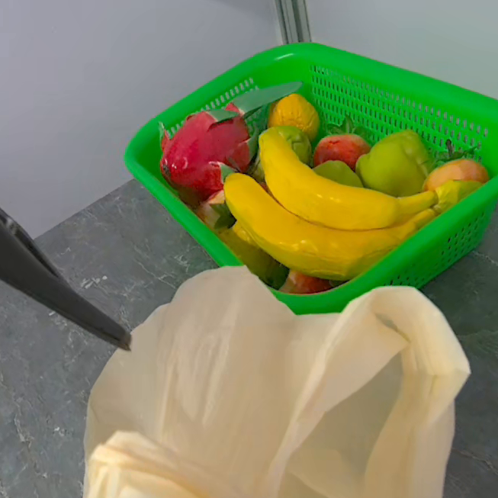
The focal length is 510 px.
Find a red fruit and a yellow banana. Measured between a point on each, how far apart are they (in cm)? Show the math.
Red fruit: at (345, 149), depth: about 53.4 cm
Yellow banana: at (340, 207), depth: about 39.8 cm
Difference across the image: about 9.1 cm
Depth difference = 53.4 - 39.8 = 13.6 cm
Straight-line distance = sqrt(difference across the image^2 + depth difference^2) = sqrt(9.1^2 + 13.6^2) = 16.4 cm
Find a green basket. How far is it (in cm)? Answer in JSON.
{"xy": [390, 98], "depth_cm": 51.5}
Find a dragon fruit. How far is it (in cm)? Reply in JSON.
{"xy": [213, 142], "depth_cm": 56.0}
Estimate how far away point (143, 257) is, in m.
0.625
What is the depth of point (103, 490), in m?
0.096
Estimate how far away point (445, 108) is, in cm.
46.3
